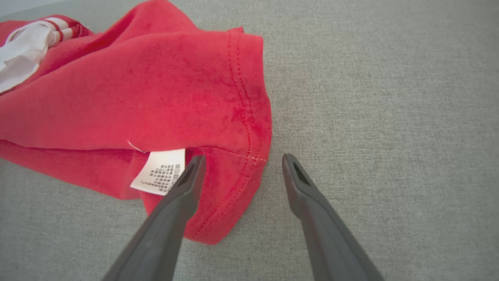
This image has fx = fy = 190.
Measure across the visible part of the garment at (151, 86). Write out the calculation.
True size: about 14.9 cm
Opposite edges: (106, 194), (183, 14)
Size in the image = sqrt((183 - 106)^2 + (194 - 14)^2) = 196 px
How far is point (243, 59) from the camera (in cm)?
9.9
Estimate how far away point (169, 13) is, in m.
0.143
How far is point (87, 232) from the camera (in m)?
0.137
